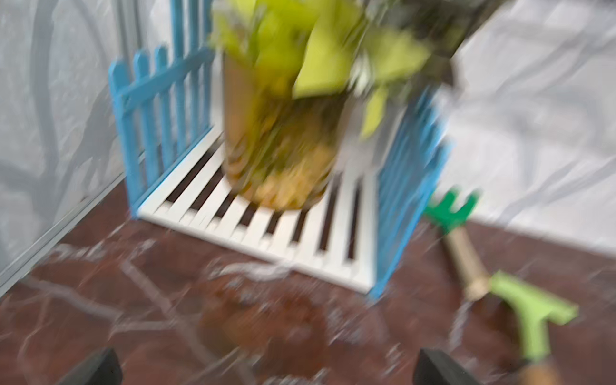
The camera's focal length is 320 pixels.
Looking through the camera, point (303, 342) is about 29.1 cm away.
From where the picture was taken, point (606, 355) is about 36.1 cm away.
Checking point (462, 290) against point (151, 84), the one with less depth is point (151, 84).
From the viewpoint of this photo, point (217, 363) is 26.0 cm away.
